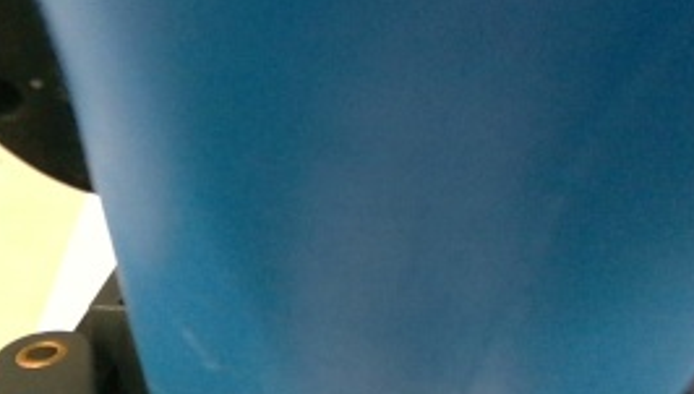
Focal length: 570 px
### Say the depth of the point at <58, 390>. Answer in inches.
I'd say 2.6 in.

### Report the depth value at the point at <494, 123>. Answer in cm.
Approximately 4.2 cm.

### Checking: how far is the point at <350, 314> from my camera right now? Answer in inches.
2.0 in.

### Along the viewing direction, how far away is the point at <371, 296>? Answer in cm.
I'd estimate 5.0 cm.

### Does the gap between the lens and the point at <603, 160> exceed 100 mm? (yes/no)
no

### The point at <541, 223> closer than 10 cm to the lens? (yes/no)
yes

